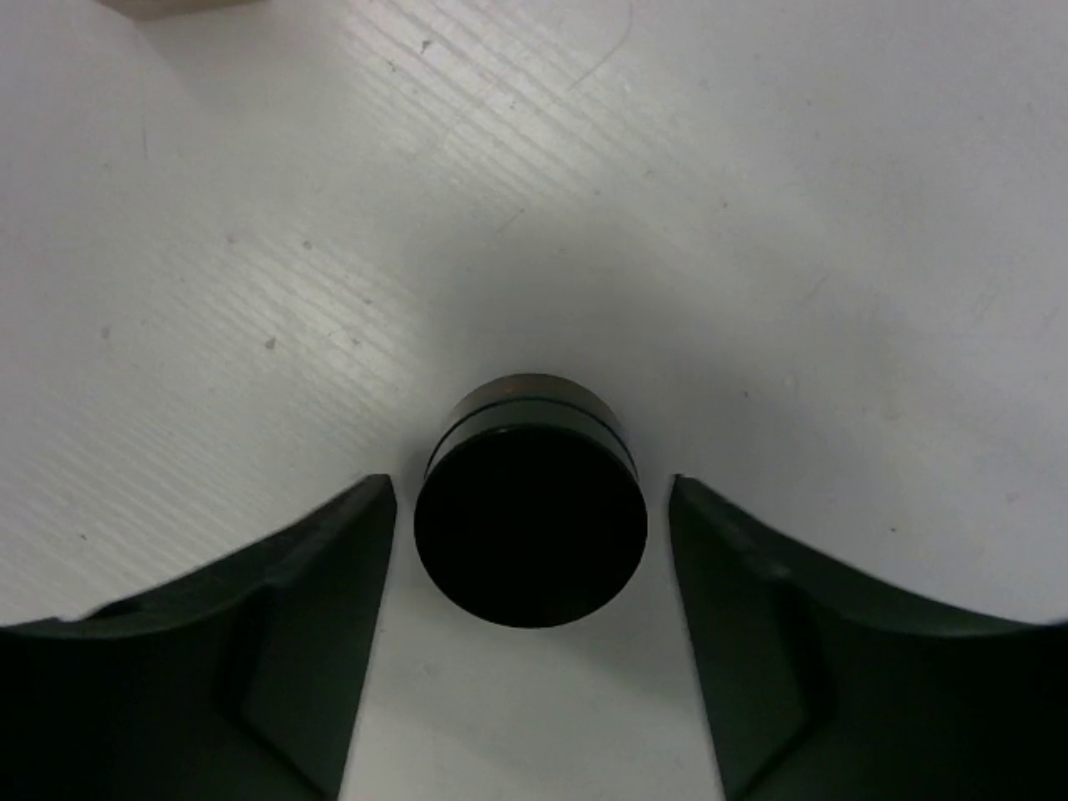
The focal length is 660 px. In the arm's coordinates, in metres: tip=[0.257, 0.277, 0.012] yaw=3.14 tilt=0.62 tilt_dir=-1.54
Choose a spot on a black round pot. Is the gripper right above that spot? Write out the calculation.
Black round pot: at (531, 543)
Where the gripper would land: (528, 489)
Error right in the picture ~ 0.001 m
Error up in the picture ~ -0.001 m
Picture right, in the arm's axes = (cos(yaw), sin(yaw)) = (cos(3.14), sin(3.14)) = (-1.000, 0.002)
Picture up, in the arm's axes = (-sin(yaw), cos(yaw)) = (-0.002, -1.000)
Move = error right * picture right + error up * picture up = 0.001 * (-1.000, 0.002) + (-0.001) * (-0.002, -1.000) = (-0.001, 0.001) m
New position = tip + move = (0.257, 0.277) + (-0.001, 0.001) = (0.256, 0.278) m
Distance to move = sqrt((-0.001)**2 + 0.001**2) = 0.001 m
Lined up (within 0.02 m)? 0.001 < 0.02, so yes
